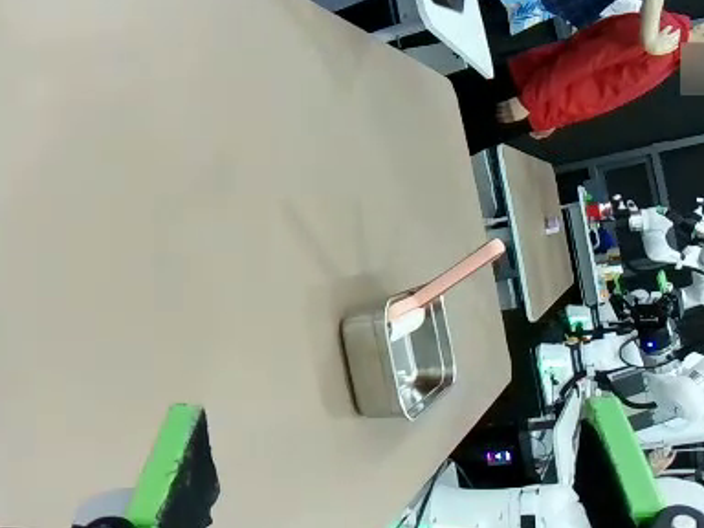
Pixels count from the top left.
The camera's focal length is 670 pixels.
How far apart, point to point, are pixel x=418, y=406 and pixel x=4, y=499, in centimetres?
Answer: 47.4cm.
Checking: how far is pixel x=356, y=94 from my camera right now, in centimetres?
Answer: 80.7cm.
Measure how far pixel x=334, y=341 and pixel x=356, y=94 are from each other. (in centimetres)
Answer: 32.8cm.
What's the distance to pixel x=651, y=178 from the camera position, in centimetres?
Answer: 384.1cm.
